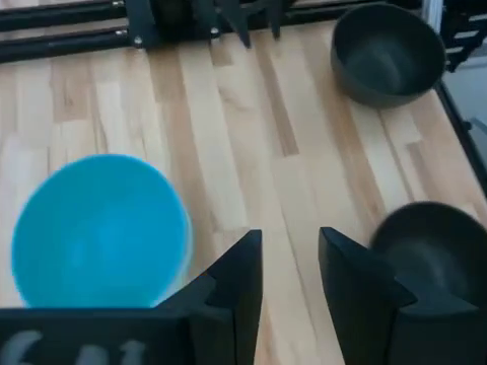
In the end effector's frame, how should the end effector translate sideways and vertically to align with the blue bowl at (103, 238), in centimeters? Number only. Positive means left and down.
(+17.2, +11.3)
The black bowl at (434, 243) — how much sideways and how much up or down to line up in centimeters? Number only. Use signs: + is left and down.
(-19.7, +14.1)
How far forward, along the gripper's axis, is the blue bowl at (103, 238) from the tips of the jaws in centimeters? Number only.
20.4
